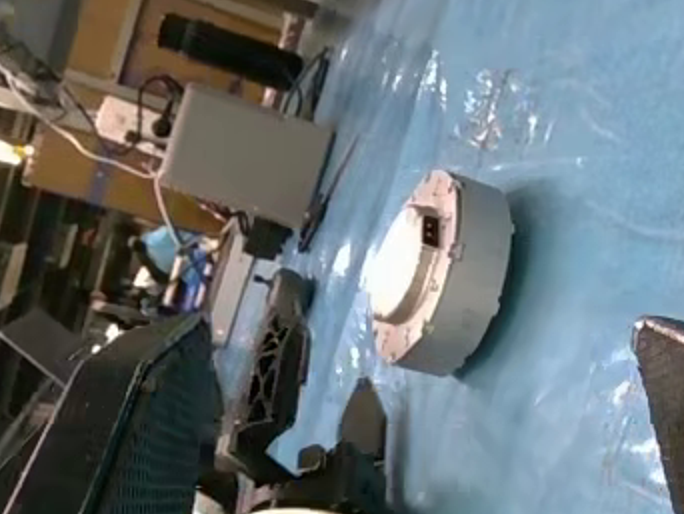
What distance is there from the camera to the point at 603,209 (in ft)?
0.92

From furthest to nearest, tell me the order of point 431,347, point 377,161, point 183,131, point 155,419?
point 183,131, point 377,161, point 431,347, point 155,419

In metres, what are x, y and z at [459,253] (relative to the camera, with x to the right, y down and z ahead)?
(0.048, -0.002, 0.327)

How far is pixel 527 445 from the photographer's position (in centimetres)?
28.3

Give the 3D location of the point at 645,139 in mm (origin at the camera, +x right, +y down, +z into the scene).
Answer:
(102, -40, 268)

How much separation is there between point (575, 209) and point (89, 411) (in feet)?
0.83

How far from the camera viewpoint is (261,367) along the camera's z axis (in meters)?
0.36

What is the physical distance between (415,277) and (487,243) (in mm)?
33

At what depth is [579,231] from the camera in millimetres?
292

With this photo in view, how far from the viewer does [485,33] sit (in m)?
0.46

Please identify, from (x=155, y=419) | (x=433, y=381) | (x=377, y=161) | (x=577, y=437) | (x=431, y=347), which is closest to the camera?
(x=155, y=419)

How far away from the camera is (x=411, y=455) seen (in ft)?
1.27

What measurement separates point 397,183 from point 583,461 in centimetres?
32.3

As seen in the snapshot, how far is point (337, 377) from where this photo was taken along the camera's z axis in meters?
0.55

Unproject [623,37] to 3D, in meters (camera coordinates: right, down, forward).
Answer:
(0.107, -0.084, 0.303)

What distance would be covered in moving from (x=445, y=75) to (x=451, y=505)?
28.8 cm

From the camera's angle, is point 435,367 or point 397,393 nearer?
point 435,367

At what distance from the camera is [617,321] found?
9.98 inches

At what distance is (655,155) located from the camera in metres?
0.26

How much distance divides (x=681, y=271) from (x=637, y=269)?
0.02 m

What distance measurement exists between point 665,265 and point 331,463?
0.17 m

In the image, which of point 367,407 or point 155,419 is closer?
point 155,419

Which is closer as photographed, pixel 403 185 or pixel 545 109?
pixel 545 109
